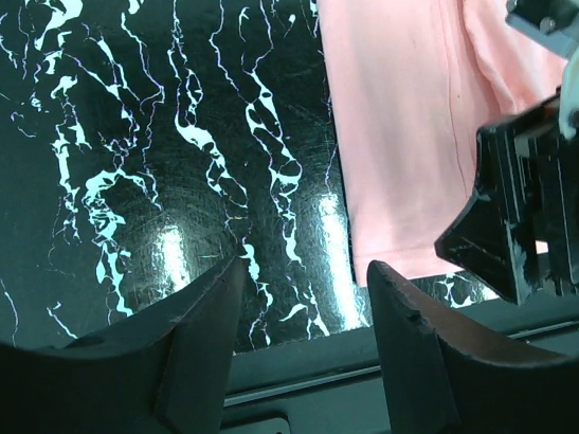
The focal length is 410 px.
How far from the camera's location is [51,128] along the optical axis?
31.6cm

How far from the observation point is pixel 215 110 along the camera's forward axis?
0.326 meters

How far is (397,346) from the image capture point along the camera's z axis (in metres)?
0.107

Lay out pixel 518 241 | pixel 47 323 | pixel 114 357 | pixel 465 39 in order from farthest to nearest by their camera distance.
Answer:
pixel 465 39, pixel 47 323, pixel 518 241, pixel 114 357

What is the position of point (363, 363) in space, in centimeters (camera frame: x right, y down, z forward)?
(6.2, 12.2, 33.9)

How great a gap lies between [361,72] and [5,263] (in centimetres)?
31.0

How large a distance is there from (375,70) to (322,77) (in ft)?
0.146

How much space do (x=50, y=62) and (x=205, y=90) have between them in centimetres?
11.5

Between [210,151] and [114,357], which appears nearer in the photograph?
[114,357]

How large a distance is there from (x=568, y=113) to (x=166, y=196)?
10.43 inches

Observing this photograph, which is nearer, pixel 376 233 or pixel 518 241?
pixel 518 241

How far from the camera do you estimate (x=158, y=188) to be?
32.2cm

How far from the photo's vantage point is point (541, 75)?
345 mm

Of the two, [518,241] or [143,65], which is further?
[143,65]

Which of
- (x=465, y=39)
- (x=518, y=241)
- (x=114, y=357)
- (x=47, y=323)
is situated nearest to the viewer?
(x=114, y=357)

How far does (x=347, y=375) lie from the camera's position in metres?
0.337

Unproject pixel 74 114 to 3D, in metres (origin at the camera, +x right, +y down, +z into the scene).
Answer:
(-0.161, -0.077, 0.317)

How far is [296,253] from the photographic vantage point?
331 mm

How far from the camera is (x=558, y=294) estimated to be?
0.202 metres

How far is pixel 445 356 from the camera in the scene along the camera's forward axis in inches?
2.77

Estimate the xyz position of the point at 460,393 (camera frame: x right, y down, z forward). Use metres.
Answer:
(0.026, 0.027, 0.061)

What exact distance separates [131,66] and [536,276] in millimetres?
312

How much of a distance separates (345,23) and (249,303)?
0.238m
